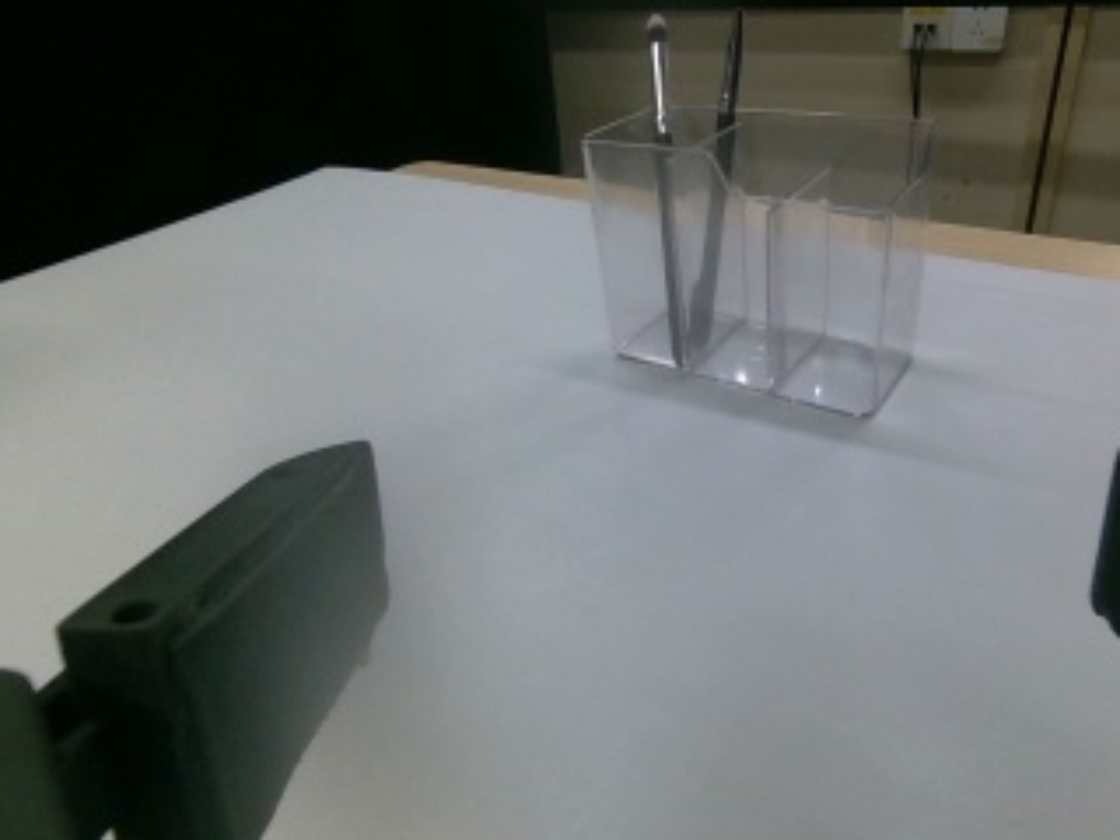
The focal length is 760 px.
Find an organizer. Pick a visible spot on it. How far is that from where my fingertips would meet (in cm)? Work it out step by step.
Where the fingertips would meet: pixel (731, 462), depth ≈ 11.2 cm
Organizer: pixel (761, 215), depth ≈ 27.4 cm
Forward = object depth - fingertip depth = 27.4 - 11.2 = 16.2 cm
Right of the fingertips ≈ 2.4 cm
Down from the fingertips ≈ -8.0 cm
Distance = sqrt(forward^2 + right^2 + down^2) = sqrt(16.2^2 + 2.4^2 + (-8.0)^2) = 18.2 cm
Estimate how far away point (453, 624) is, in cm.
23.1
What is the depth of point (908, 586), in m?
0.228
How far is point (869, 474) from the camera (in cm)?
27.2
